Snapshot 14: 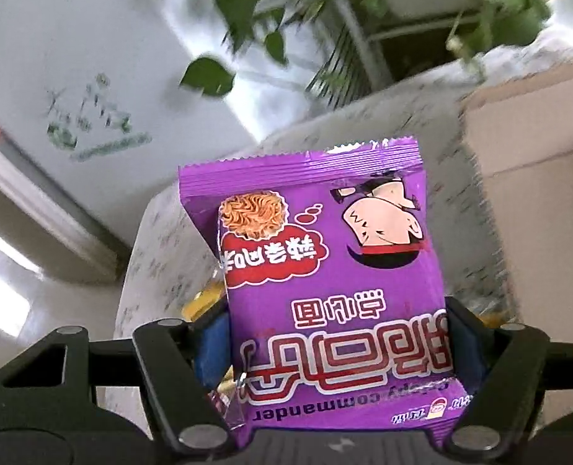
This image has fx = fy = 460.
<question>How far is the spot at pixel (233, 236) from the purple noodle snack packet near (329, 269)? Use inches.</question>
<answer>1.2 inches</answer>
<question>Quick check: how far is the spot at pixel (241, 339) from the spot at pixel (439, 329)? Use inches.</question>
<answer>2.1 inches</answer>
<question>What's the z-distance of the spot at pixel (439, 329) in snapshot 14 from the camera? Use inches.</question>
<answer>4.5 inches</answer>
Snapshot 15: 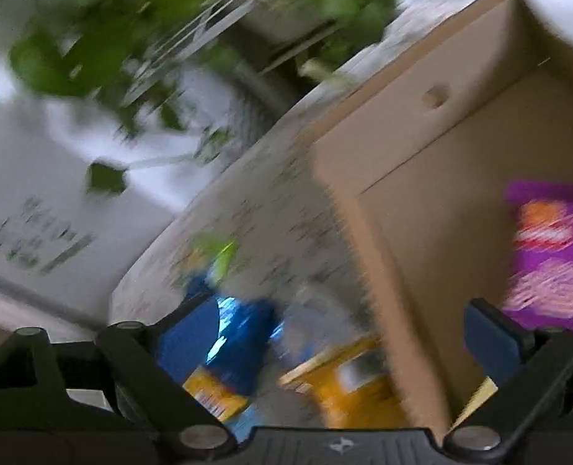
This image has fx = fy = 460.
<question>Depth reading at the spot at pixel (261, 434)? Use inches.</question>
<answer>2.4 inches</answer>
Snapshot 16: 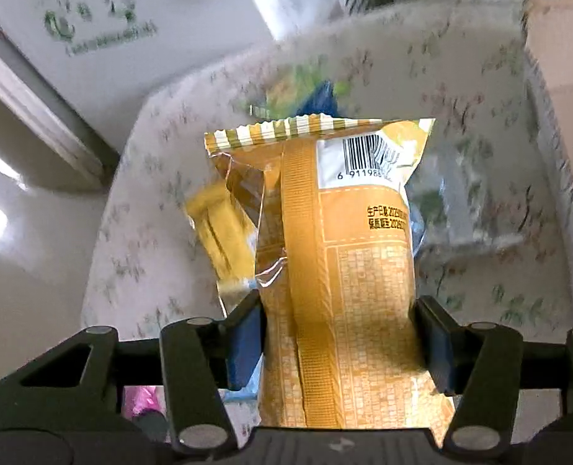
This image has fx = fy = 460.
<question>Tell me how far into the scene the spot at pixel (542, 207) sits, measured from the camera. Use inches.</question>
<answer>10.2 inches</answer>
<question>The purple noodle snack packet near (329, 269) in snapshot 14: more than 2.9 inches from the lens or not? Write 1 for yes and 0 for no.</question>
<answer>1</answer>
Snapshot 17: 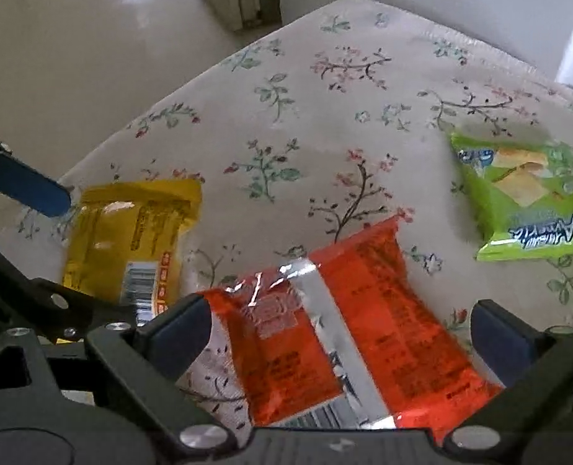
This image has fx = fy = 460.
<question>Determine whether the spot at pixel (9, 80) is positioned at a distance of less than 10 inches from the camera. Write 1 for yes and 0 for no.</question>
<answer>0</answer>
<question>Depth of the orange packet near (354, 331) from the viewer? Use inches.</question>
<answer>6.1 inches</answer>
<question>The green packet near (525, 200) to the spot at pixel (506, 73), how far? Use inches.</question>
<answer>4.9 inches</answer>
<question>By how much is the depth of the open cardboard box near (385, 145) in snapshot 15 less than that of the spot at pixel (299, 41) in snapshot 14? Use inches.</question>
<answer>11.3 inches</answer>
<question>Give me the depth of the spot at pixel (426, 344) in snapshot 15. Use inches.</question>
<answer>11.0 inches</answer>
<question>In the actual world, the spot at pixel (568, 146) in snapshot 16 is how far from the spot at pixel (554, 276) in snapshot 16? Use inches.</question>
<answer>3.5 inches</answer>
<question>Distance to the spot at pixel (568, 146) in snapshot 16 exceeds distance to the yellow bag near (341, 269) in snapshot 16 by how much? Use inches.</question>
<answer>5.2 inches</answer>
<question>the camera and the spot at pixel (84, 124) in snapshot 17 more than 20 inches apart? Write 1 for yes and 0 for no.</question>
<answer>1</answer>
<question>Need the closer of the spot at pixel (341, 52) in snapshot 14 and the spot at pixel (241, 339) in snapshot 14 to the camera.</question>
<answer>The spot at pixel (241, 339) in snapshot 14</answer>
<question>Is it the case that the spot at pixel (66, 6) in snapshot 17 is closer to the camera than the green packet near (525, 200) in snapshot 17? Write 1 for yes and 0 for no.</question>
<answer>0</answer>
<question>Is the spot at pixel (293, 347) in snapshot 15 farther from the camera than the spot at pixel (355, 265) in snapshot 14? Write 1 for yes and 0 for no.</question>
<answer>1</answer>
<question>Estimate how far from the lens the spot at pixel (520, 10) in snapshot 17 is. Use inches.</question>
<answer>10.1 inches</answer>
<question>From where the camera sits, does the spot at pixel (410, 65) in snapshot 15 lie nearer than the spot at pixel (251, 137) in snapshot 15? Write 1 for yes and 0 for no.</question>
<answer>1</answer>
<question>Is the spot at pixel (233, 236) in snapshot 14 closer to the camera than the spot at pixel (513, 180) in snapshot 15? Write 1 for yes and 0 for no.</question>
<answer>1</answer>
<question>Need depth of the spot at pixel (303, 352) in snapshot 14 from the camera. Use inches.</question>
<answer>4.6 inches</answer>
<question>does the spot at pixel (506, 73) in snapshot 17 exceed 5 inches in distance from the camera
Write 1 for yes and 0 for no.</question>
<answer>1</answer>
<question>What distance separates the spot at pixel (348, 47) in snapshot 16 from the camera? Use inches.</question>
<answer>16.7 inches</answer>
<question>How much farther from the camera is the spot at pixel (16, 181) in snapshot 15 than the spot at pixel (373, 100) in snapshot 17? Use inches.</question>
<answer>10.0 inches</answer>
